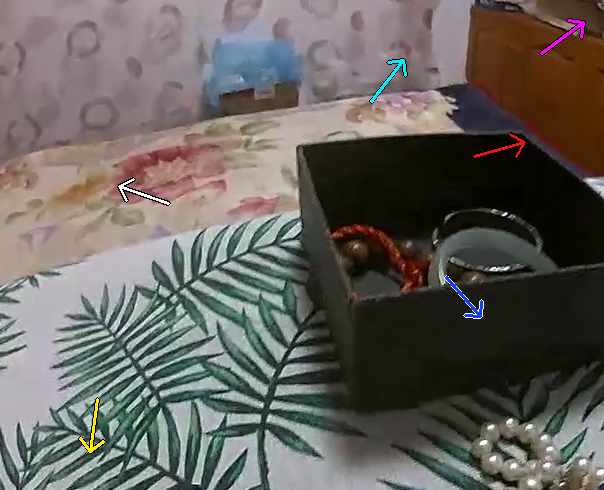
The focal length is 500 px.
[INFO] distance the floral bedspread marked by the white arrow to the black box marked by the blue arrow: 104.8 centimeters
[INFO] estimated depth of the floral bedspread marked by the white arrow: 108.1 centimeters
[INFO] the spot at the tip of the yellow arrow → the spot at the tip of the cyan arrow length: 216.4 centimeters
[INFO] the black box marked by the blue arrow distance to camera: 15.9 centimeters
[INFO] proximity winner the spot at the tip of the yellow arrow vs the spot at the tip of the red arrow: the spot at the tip of the yellow arrow
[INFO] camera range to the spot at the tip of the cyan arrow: 208.4 centimeters
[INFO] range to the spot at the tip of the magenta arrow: 146.4 centimeters
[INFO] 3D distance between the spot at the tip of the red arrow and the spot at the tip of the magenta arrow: 164.7 centimeters
